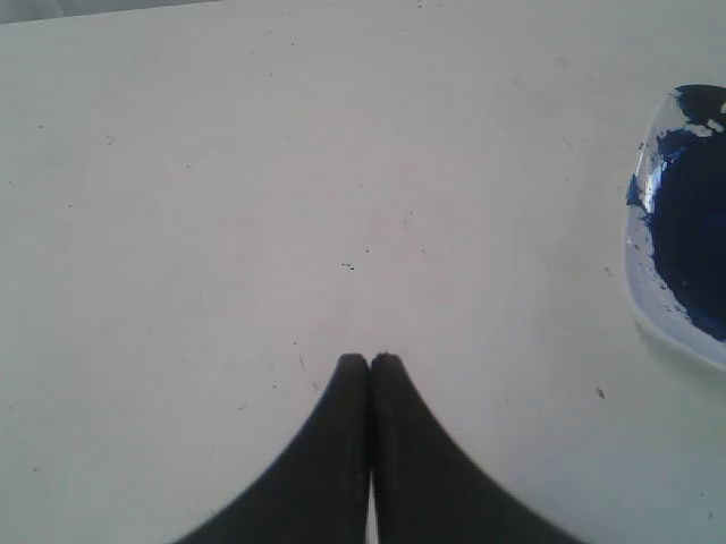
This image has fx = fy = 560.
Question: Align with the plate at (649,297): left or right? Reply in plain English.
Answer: The plate at (649,297) lies to the gripper's right.

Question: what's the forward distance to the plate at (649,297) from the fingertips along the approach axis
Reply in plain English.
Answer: Only counting the approach direction, the plate at (649,297) is forward of the fingertip plane by 152 mm.

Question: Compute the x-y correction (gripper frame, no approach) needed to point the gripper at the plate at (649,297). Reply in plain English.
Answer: Aligning the claw with the plate at (649,297) in the end effector's frame takes 141 mm right and 49 mm down.

